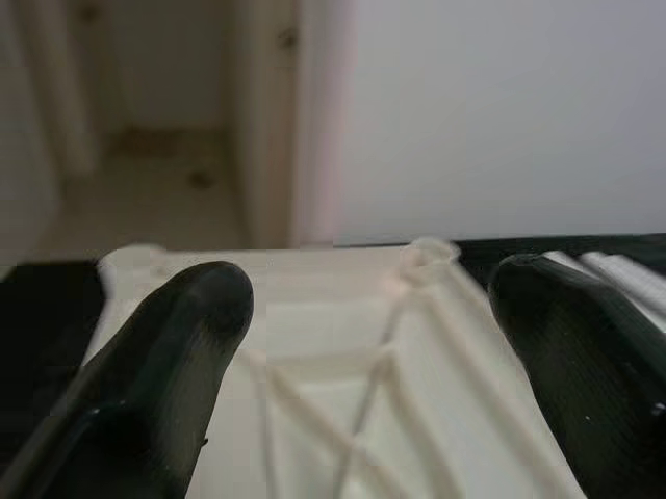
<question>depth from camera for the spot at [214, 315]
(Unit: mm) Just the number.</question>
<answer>79</answer>
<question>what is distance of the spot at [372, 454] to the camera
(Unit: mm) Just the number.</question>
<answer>290</answer>
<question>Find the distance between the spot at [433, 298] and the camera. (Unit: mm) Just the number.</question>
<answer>447</answer>
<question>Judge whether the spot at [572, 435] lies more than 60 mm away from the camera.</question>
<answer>Yes</answer>
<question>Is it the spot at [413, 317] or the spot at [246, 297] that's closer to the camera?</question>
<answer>spot at [246, 297]</answer>
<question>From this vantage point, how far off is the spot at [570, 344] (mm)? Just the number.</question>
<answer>72</answer>
